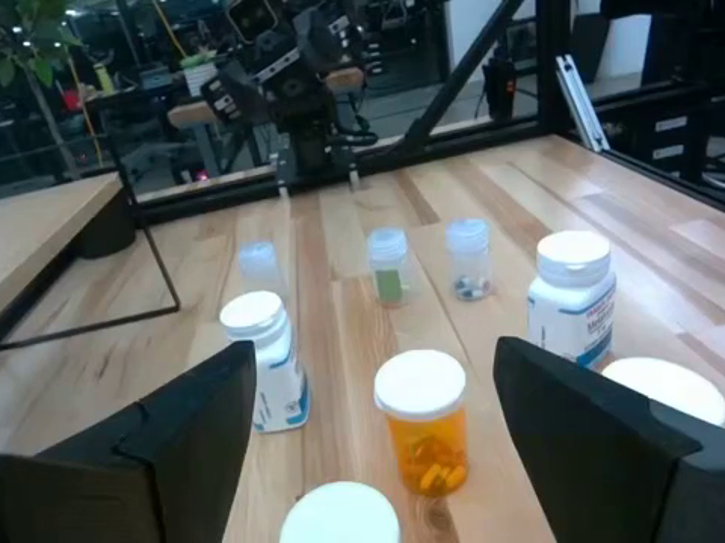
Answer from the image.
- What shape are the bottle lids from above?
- The bottle lids are round.
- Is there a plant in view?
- Yes, at the upper left.
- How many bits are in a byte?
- Eight bits
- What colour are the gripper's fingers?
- The gripper's fingers are black.
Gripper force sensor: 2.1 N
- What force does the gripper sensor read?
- 2.1 N
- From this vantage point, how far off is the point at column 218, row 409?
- 3.1 inches
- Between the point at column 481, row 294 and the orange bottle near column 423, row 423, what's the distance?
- 8.0 inches
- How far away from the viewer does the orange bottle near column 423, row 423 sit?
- 9.0 inches
